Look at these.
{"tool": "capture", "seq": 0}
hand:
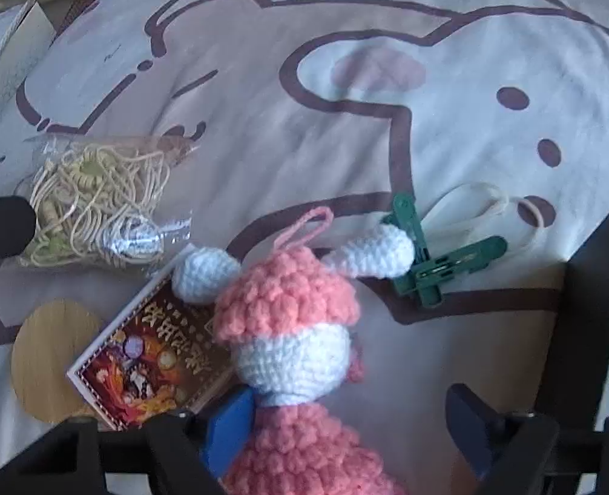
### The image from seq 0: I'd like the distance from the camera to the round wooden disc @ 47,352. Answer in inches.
In camera coordinates, the round wooden disc @ 47,352 has a depth of 8.4 in.

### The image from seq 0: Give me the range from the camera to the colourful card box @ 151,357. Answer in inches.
The camera depth at the colourful card box @ 151,357 is 7.4 in.

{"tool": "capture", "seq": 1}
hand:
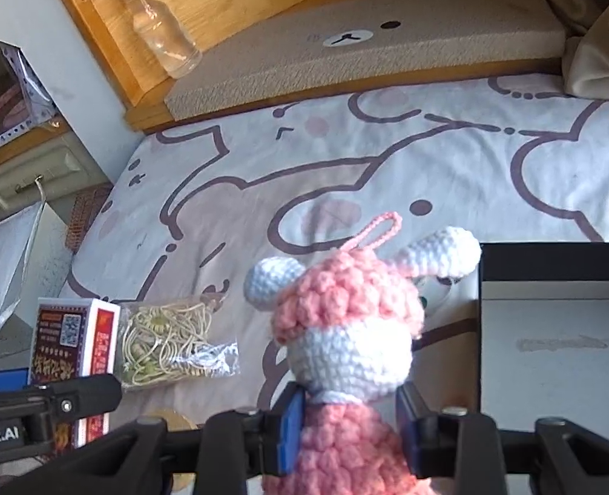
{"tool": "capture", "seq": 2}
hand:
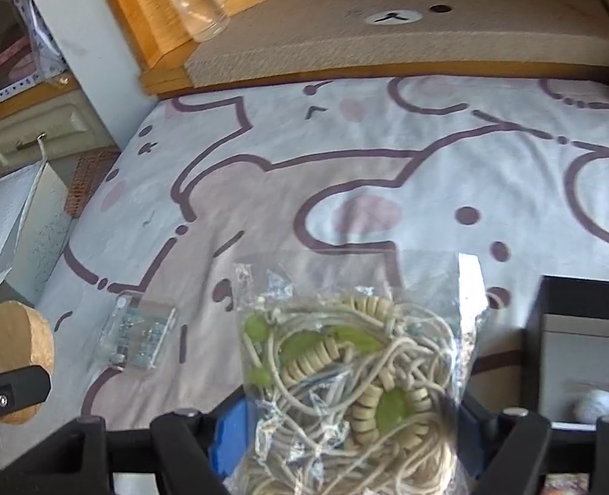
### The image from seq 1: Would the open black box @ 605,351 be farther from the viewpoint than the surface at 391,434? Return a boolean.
true

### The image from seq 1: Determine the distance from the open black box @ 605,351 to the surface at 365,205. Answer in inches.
The distance separating the open black box @ 605,351 and the surface at 365,205 is roughly 9.9 in.

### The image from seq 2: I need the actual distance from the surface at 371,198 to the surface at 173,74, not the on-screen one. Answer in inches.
The vector from the surface at 371,198 to the surface at 173,74 has a length of 14.1 in.

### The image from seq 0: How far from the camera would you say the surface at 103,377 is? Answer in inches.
From where the picture was taken, the surface at 103,377 is about 7.3 in away.

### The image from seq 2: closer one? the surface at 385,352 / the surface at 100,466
The nearer to the camera, of the surface at 385,352 and the surface at 100,466, is the surface at 100,466.

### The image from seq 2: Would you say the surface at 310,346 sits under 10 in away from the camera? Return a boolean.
true

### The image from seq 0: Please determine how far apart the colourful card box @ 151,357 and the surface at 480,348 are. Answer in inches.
The distance separating the colourful card box @ 151,357 and the surface at 480,348 is roughly 5.8 in.

